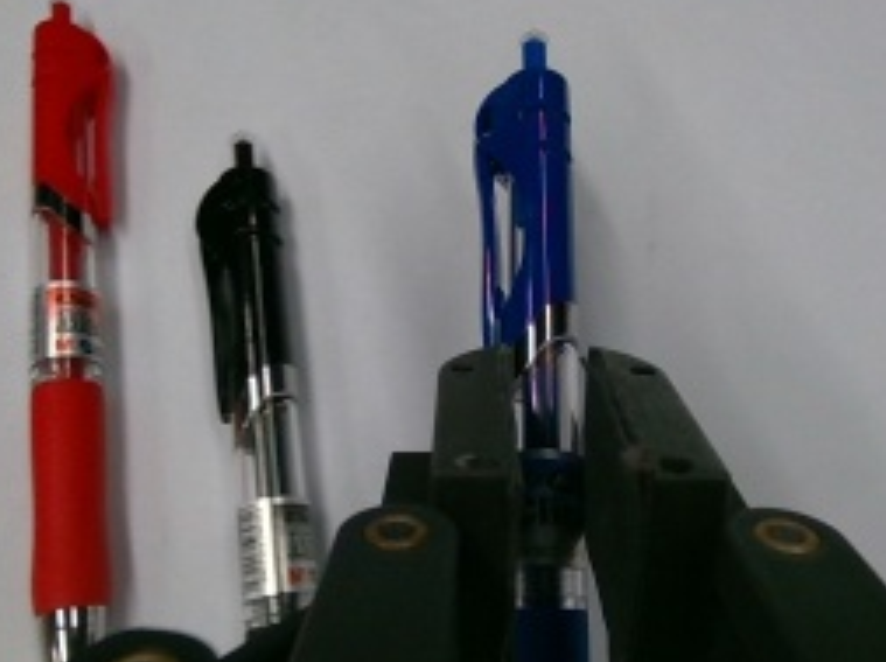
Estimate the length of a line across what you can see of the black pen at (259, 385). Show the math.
True span: about 1.3 cm
Endpoints: (219, 390), (292, 381)
Span in the image = sqrt((292 - 219)^2 + (390 - 381)^2) = 74 px
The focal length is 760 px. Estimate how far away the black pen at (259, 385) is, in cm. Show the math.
Depth = focal length * true span / span in the image = 760 * 1.3 / 74 = 13.4 cm
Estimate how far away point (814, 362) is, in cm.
14.4
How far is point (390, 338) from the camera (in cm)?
14.6
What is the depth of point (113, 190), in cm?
15.9
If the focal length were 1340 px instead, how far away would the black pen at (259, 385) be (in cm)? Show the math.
Depth = focal length * true span / span in the image = 1340 * 1.3 / 74 = 23.5 cm
